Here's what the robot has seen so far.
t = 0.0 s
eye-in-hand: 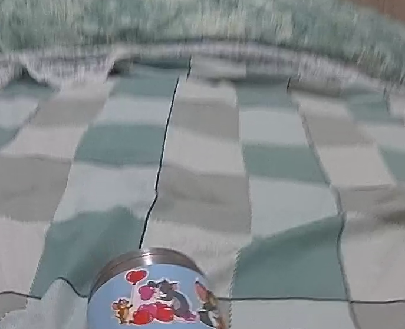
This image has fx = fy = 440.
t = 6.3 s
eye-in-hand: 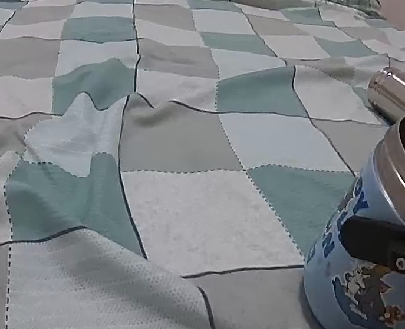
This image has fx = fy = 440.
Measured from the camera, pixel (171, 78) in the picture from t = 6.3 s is 0.483 metres away.
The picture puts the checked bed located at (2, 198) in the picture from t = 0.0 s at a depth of 0.416 metres.
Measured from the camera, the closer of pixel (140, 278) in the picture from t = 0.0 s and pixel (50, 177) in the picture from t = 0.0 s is pixel (140, 278) in the picture from t = 0.0 s.
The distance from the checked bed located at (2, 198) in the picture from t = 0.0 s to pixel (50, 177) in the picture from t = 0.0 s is 0.061 metres.
